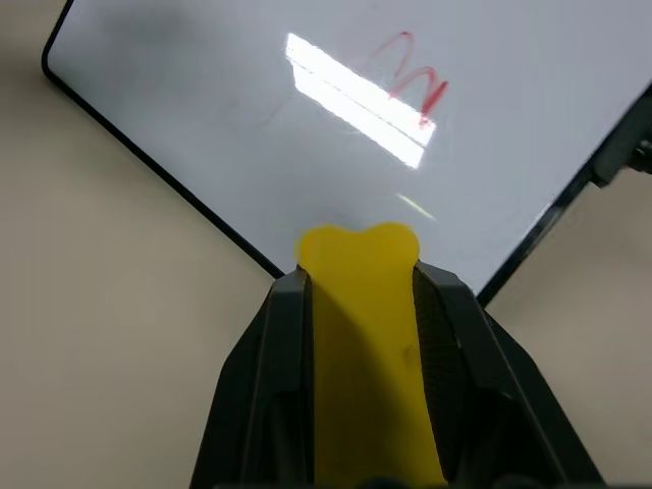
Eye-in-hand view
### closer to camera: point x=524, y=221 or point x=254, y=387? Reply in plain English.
I'd say point x=254, y=387.

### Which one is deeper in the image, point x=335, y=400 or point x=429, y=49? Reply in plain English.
Point x=429, y=49, by depth.

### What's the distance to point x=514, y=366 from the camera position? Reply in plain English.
The camera is 0.065 m from point x=514, y=366.

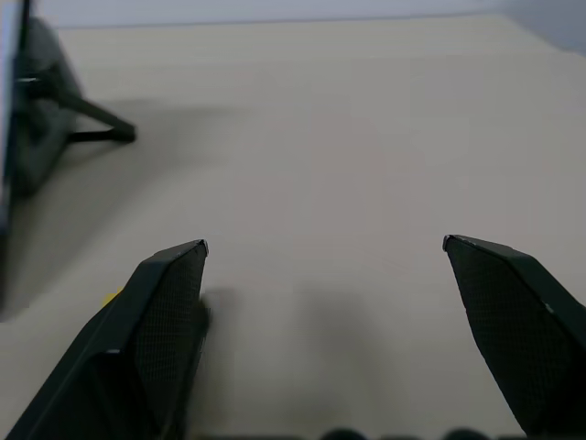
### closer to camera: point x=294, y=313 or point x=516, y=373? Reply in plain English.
I'd say point x=516, y=373.

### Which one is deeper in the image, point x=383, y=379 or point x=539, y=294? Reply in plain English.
Point x=383, y=379, by depth.

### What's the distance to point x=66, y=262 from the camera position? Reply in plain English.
The camera is 0.189 m from point x=66, y=262.

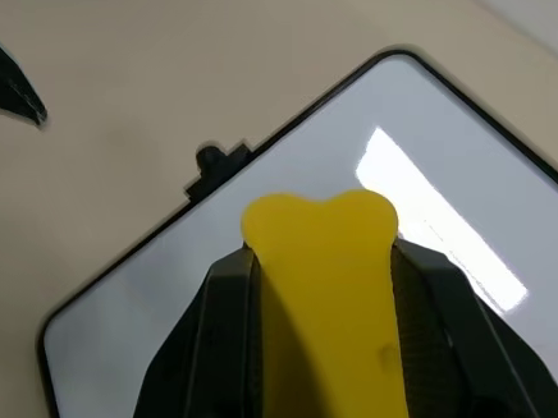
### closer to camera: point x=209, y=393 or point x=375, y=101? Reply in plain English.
I'd say point x=209, y=393.

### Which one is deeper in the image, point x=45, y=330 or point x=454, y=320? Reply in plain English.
Point x=45, y=330, by depth.

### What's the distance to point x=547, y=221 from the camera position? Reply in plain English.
The camera is 0.149 m from point x=547, y=221.

